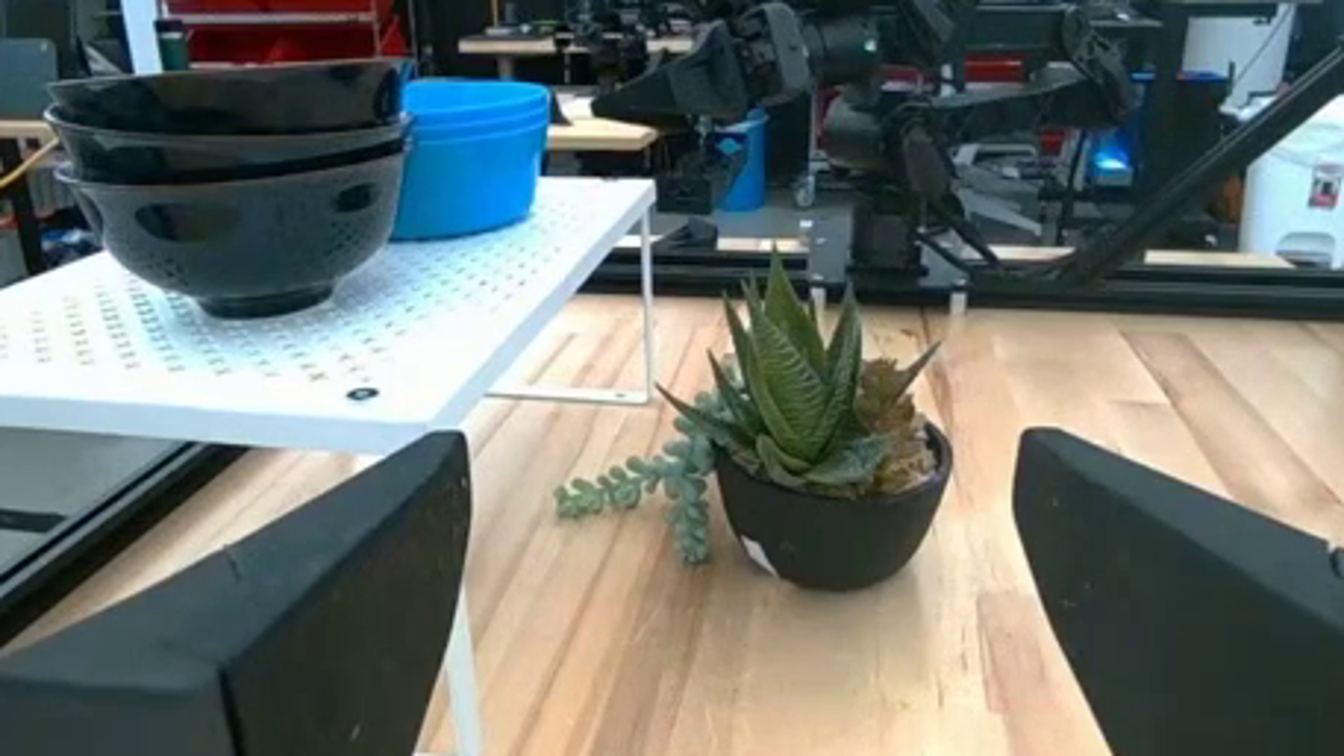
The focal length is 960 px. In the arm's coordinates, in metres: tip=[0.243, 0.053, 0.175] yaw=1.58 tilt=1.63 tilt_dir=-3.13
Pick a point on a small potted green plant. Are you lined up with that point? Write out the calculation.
Small potted green plant: at (821, 439)
Going straight down, the gripper lands: below the picture
Gap right in the picture ≈ 0.047 m
Gap up in the picture ≈ 0.245 m
Picture right, in the arm's axes = (cos(yaw), sin(yaw)) = (cos(1.58), sin(1.58)) = (-0.009, 1.000)
Picture up, in the arm's axes = (-sin(yaw), cos(yaw)) = (-1.000, -0.009)
Move = gap right * picture right + gap up * picture up = 0.047 * (-0.009, 1.000) + 0.245 * (-1.000, -0.009) = (-0.245, 0.045) m
New position = tip + move = (0.243, 0.053) + (-0.245, 0.045) = (-0.002, 0.098) m
Distance to move = sqrt((-0.245)^2 + 0.045^2) = 0.249 m
Lined up (within 0.02 m)? 0.249 >= 0.02, so no
